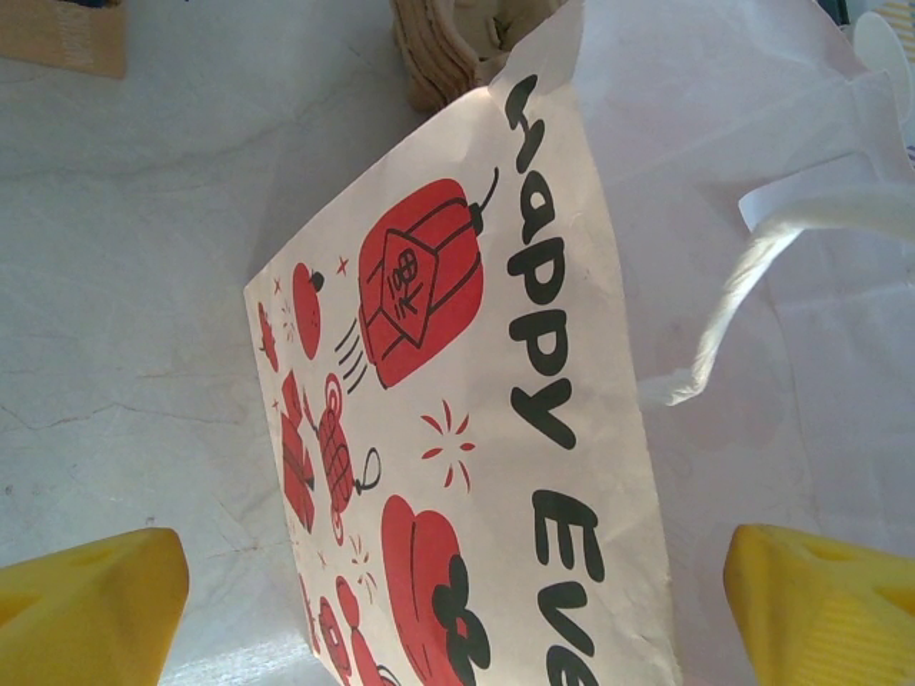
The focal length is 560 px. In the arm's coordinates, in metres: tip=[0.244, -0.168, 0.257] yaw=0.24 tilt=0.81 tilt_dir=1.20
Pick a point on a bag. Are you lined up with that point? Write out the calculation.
Bag: pixel (475, 529)
Going straight down, the gripper lands at: (216, 482)
Gap right in the picture ≈ 0.020 m
Gap up in the picture ≈ -0.001 m
Picture right, in the arm's axes = (cos(yaw), sin(yaw)) = (cos(0.24), sin(0.24)) = (0.971, 0.238)
Picture up, in the arm's axes = (-sin(yaw), cos(yaw)) = (-0.238, 0.971)
Move = gap right × picture right + gap up × picture up = 0.020 × (0.971, 0.238) + (-0.001) × (-0.238, 0.971) = (0.020, 0.004) m
Target = tip + move = (0.244, -0.168) + (0.020, 0.004) = (0.264, -0.164) m
Length of the move = √(0.020² + 0.004²) = 0.02040 m
Lined up (within 0.02 m)? 0.02040 ≥ 0.02, so no
